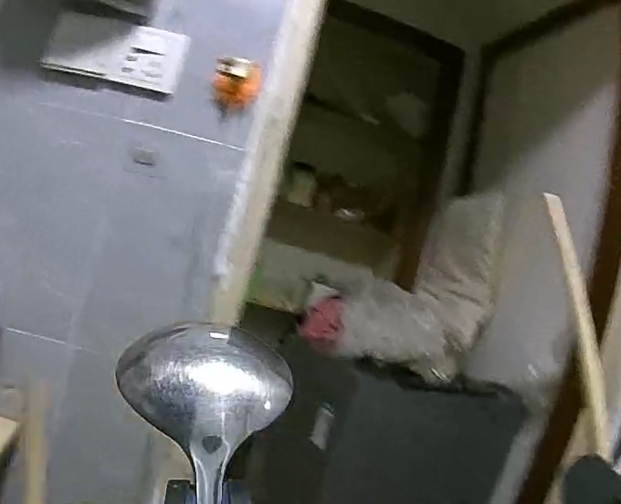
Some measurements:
1. For this image, determine the depth of the grey tiled wall @ (34, 120).
63.6 cm.
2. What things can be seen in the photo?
A shiny metal utensil, a tiled wall with a switch panel, a small orange object, a doorway, some plastic-looking bags and a wooden stick are in view.
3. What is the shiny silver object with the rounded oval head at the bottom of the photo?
A metal spoon
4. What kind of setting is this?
Indoors, in a room of a building
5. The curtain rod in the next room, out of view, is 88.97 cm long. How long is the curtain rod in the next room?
88.97 cm
